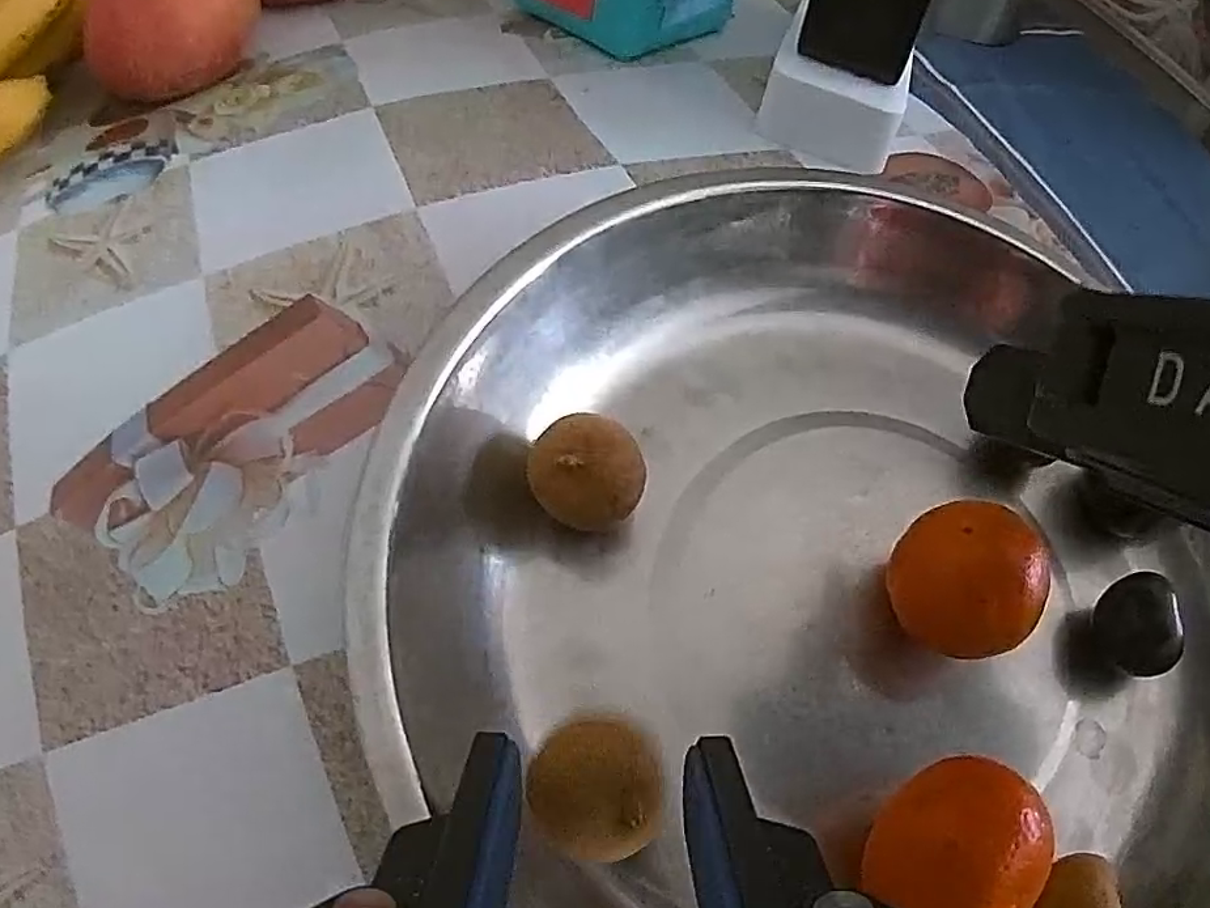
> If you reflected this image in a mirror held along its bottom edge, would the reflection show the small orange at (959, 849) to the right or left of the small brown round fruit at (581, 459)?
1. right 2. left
1
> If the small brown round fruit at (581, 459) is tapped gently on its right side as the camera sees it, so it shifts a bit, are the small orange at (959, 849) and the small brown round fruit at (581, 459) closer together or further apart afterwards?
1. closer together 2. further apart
2
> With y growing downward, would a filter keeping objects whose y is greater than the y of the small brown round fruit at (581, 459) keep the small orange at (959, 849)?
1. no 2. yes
2
